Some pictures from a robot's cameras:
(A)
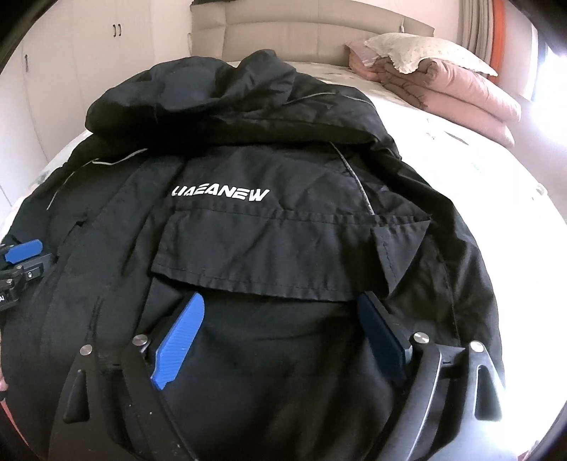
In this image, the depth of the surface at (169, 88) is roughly 15.8 cm.
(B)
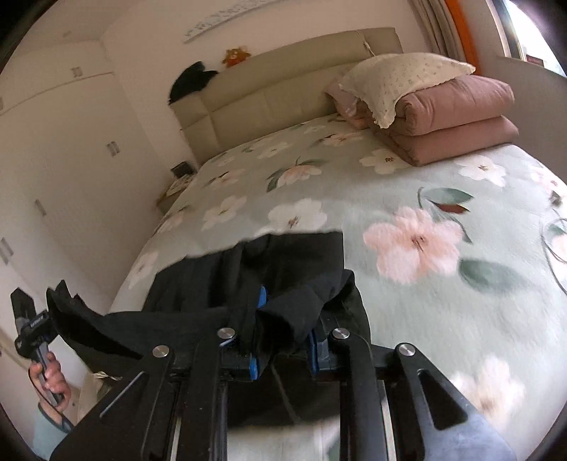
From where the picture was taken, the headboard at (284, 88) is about 136.3 cm away.
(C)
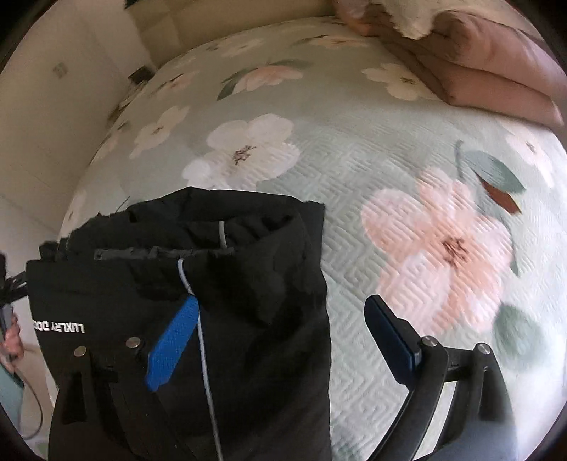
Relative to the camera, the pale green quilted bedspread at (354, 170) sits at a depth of 25.8 cm.
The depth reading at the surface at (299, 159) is 28.5 cm.
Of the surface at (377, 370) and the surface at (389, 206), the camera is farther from the surface at (389, 206).
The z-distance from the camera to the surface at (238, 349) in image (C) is 17.9 cm.
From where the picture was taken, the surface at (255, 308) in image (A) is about 11.0 cm away.
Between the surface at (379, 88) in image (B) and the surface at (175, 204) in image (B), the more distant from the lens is the surface at (175, 204) in image (B).
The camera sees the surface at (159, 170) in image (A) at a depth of 18.8 cm.
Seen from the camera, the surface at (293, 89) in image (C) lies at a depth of 37.8 cm.
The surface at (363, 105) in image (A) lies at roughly 21.5 cm from the camera.
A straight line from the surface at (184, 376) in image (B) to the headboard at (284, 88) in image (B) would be 173.6 cm long.
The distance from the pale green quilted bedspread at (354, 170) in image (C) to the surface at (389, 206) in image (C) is 6.5 cm.
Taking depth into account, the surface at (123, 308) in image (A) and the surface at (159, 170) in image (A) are 14.2 cm apart.
